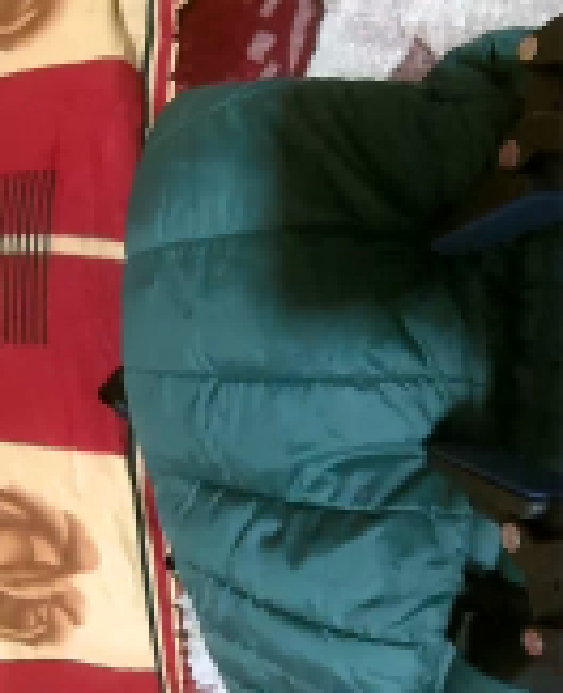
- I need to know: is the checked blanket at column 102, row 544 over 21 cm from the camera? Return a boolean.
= True
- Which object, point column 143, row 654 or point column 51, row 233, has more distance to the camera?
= point column 143, row 654
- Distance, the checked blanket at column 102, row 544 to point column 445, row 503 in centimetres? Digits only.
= 27.9
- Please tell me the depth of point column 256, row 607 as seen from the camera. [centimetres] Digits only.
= 13.8
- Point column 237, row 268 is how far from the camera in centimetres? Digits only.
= 12.0
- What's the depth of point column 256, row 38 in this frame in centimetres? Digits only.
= 19.6
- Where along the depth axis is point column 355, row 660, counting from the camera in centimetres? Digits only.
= 11.7
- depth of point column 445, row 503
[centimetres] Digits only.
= 10.9
